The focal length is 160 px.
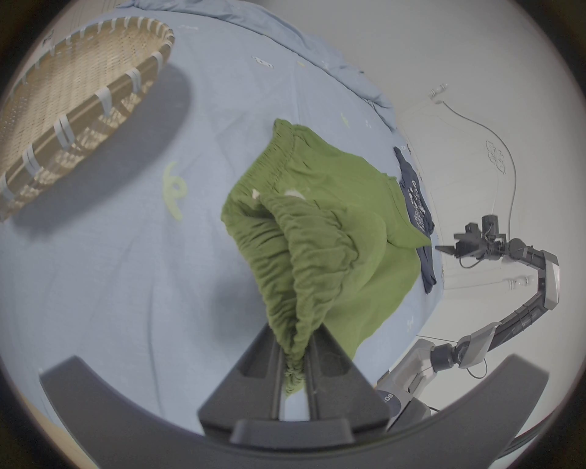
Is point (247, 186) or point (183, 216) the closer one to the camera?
point (183, 216)

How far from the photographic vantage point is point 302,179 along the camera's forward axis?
180 mm

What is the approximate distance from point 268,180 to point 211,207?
62 millimetres

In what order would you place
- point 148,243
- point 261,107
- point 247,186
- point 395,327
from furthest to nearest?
point 395,327
point 261,107
point 247,186
point 148,243

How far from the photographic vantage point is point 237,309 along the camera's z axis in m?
0.12

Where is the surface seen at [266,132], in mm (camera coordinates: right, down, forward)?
(-35, -132, 183)

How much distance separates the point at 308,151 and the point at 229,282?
0.19m

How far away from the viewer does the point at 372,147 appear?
406 millimetres

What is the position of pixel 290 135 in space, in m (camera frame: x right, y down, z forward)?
(-0.004, -0.131, 0.189)

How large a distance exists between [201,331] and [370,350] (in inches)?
10.01

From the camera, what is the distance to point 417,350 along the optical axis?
330mm

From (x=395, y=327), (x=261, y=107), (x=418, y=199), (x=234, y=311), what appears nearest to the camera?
(x=234, y=311)

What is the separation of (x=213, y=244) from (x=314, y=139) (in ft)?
0.64

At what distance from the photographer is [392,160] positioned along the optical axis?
0.52 meters

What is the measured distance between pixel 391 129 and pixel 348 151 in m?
0.76

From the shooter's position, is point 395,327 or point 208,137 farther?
point 395,327

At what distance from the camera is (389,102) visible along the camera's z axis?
64.3 cm

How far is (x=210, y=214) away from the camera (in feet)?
0.42

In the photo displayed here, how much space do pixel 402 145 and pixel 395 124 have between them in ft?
0.50

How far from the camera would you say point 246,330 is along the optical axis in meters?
0.12

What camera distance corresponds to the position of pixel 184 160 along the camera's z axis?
0.12m

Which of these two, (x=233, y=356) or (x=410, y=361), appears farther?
(x=410, y=361)

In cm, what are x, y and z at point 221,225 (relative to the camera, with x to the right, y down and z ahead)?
(-6.3, -0.8, 13.2)
